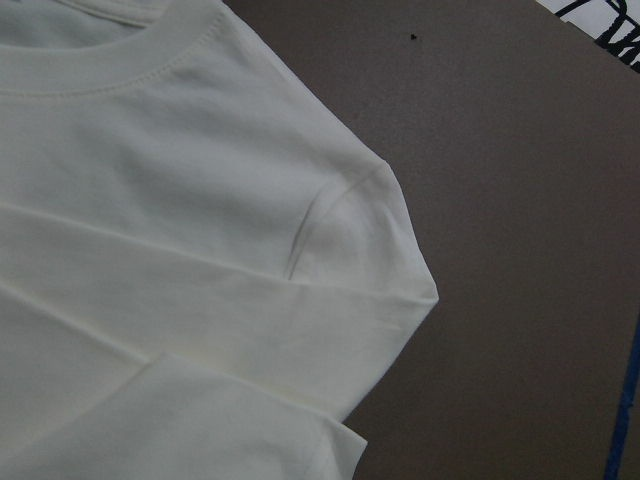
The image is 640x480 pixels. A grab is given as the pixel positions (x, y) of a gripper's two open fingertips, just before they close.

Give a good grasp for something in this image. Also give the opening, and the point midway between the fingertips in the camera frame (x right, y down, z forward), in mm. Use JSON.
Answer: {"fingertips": [[319, 316], [422, 390]], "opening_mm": 67, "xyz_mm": [26, 58, 233]}

